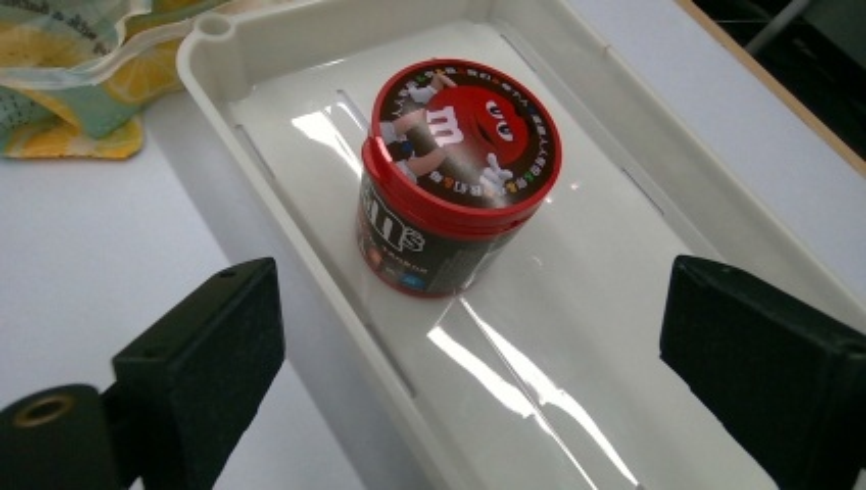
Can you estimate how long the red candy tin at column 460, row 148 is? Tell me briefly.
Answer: Somewhere around 91 mm.
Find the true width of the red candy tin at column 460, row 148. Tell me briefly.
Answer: About 56 mm, judging by the image.
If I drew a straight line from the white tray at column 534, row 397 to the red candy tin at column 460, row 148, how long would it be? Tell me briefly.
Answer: roughly 114 mm
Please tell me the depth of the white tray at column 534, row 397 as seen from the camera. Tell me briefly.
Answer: 190 mm.
